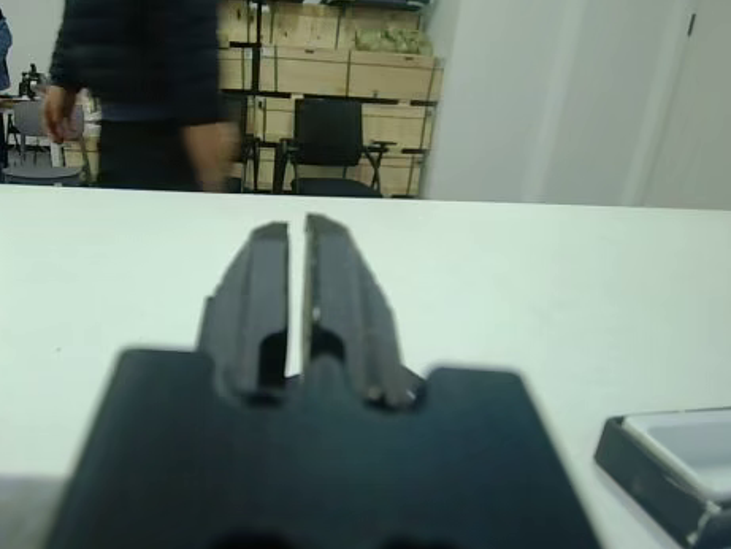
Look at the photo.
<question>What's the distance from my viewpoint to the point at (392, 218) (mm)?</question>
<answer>610 millimetres or so.</answer>
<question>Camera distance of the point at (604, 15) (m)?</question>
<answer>2.838 metres or so.</answer>
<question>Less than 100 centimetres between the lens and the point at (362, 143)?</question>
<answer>no</answer>
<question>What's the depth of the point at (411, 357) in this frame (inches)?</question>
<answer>10.7 inches or so.</answer>
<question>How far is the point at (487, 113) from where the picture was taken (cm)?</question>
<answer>I'd estimate 298.3 centimetres.</answer>
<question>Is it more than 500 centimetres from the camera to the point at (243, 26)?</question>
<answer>no</answer>
